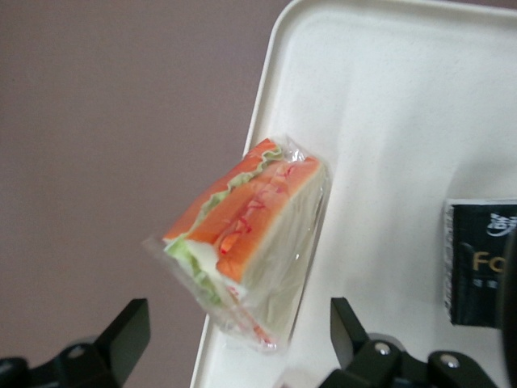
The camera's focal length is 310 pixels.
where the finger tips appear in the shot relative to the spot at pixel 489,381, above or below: Above.
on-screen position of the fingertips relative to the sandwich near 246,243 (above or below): Below.
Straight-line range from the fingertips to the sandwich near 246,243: 4.0 centimetres.
